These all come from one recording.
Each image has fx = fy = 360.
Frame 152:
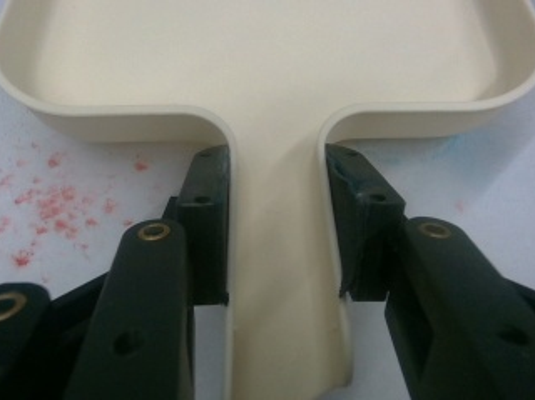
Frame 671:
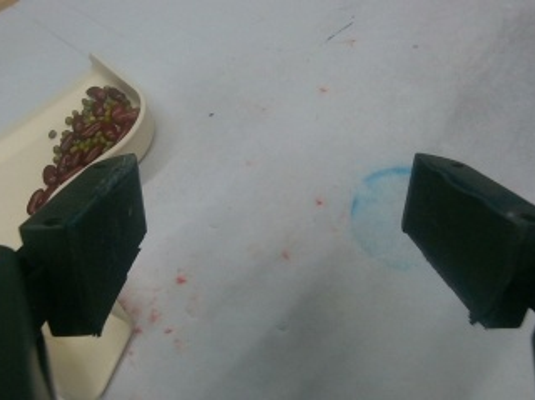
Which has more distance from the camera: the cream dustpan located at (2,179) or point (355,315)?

the cream dustpan located at (2,179)

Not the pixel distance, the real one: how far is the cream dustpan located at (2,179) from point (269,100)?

~0.161 m

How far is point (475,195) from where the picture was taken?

~0.081 m

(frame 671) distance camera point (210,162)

~0.186 m

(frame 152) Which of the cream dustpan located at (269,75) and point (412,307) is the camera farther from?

the cream dustpan located at (269,75)

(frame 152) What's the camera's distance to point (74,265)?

~0.121 m

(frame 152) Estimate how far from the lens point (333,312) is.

~0.090 m

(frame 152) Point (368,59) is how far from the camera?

~0.127 m

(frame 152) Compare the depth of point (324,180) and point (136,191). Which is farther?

point (136,191)

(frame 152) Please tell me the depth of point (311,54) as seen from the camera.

~0.128 m

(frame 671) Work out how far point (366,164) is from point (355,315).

~0.071 m

